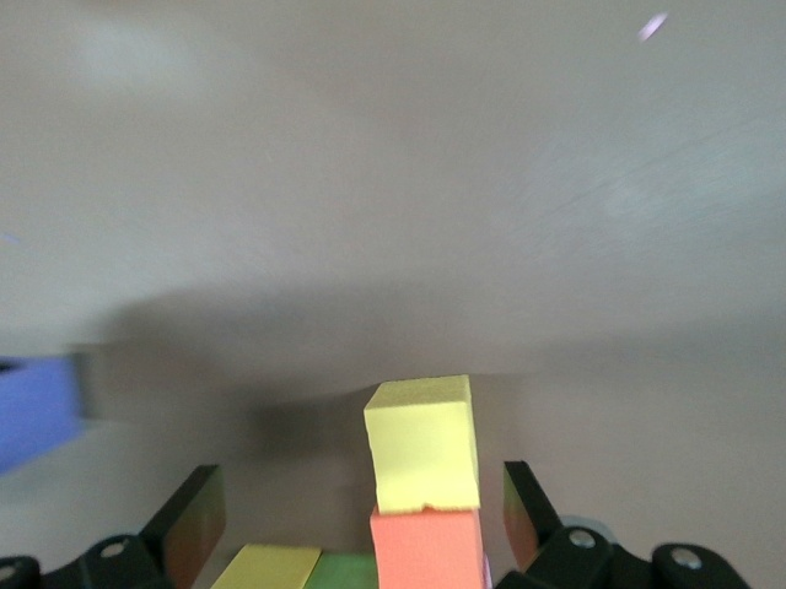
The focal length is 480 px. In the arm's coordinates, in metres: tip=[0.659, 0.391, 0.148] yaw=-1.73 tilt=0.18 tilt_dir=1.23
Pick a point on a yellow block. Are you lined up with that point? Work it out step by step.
Yellow block: at (419, 420)
Going straight down, the gripper lands at: (419, 367)
Gap right in the image ≈ 0.007 m
Gap up in the image ≈ -0.015 m
Image right, in the arm's axes = (cos(yaw), sin(yaw)) = (cos(-1.73), sin(-1.73)) = (-0.159, -0.987)
Image up, in the arm's axes = (-sin(yaw), cos(yaw)) = (0.987, -0.159)
Move = gap right · image right + gap up · image up = 0.007 · (-0.159, -0.987) + (-0.015) · (0.987, -0.159) = (-0.016, -0.005) m
Goal = tip + move = (0.659, 0.391) + (-0.016, -0.005) = (0.643, 0.386) m
Distance to move = √((-0.016)² + (-0.005)²) = 0.017 m
Lined up (within 0.02 m)? 0.017 < 0.02, so yes
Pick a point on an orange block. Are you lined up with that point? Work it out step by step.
Orange block: at (430, 549)
Going straight down, the gripper lands at: (419, 367)
Gap right in the image ≈ 0.013 m
Gap up in the image ≈ -0.089 m
Image right, in the arm's axes = (cos(yaw), sin(yaw)) = (cos(-1.73), sin(-1.73)) = (-0.159, -0.987)
Image up, in the arm's axes = (-sin(yaw), cos(yaw)) = (0.987, -0.159)
Move = gap right · image right + gap up · image up = 0.013 · (-0.159, -0.987) + (-0.089) · (0.987, -0.159) = (-0.090, 0.001) m
Goal = tip + move = (0.659, 0.391) + (-0.090, 0.001) = (0.569, 0.392) m
Distance to move = √((-0.090)² + 0.001²) = 0.090 m
Lined up (within 0.02 m)? 0.090 ≥ 0.02, so no
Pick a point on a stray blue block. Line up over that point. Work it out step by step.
Stray blue block: at (39, 387)
Going straight down, the gripper lands at: (419, 367)
Gap right in the image ≈ -0.255 m
Gap up in the image ≈ -0.013 m
Image right, in the arm's axes = (cos(yaw), sin(yaw)) = (cos(-1.73), sin(-1.73)) = (-0.159, -0.987)
Image up, in the arm's axes = (-sin(yaw), cos(yaw)) = (0.987, -0.159)
Move = gap right · image right + gap up · image up = -0.255 · (-0.159, -0.987) + (-0.013) · (0.987, -0.159) = (0.028, 0.254) m
Goal = tip + move = (0.659, 0.391) + (0.028, 0.254) = (0.687, 0.645) m
Distance to move = √(0.028² + 0.254²) = 0.256 m
Lined up before the move (within 0.02 m)? 0.256 ≥ 0.02, so no
